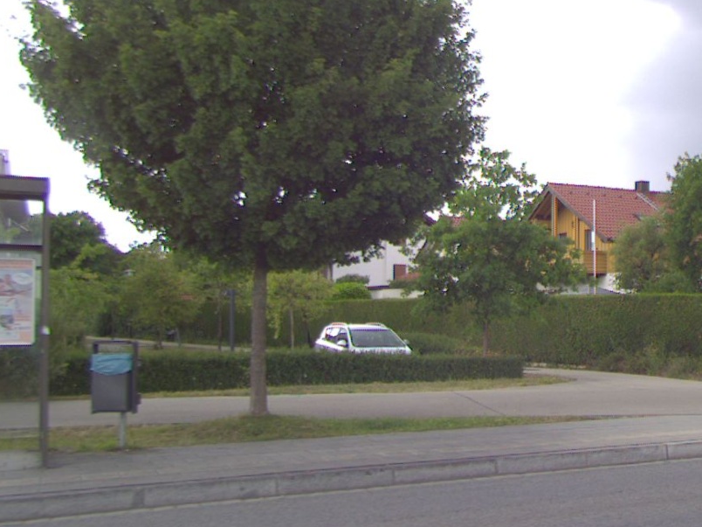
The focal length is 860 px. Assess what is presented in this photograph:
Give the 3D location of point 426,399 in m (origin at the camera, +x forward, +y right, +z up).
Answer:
(13.24, 1.16, -2.01)

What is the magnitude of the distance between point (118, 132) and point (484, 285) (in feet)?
38.5

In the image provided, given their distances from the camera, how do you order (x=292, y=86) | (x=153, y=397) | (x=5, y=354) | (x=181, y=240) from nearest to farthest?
(x=292, y=86), (x=181, y=240), (x=153, y=397), (x=5, y=354)

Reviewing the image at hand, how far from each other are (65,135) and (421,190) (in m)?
4.10

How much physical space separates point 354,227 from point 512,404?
3.72m

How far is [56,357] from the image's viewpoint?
15.1m

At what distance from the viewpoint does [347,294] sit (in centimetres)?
3728

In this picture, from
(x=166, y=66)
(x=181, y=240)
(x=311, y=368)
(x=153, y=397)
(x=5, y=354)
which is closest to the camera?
(x=166, y=66)

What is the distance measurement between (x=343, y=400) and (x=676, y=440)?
5.48 metres

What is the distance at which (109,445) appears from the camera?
938 centimetres

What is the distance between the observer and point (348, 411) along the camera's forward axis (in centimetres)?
1202

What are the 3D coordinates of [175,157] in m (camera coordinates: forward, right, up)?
(9.26, -1.72, 1.02)

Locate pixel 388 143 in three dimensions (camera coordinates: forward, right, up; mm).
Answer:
(9084, 415, 1196)

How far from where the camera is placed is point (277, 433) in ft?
33.4

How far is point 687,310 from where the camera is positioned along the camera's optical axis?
71.4ft

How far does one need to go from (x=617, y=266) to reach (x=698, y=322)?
10280 millimetres

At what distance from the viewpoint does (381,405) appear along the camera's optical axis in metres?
12.2

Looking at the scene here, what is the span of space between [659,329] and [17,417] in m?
16.4

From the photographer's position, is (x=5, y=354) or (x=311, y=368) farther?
(x=311, y=368)

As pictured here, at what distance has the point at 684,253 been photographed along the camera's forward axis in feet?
79.0

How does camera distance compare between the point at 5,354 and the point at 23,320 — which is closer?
the point at 23,320

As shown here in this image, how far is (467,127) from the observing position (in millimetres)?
9661

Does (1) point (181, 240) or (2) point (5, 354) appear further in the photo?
(2) point (5, 354)
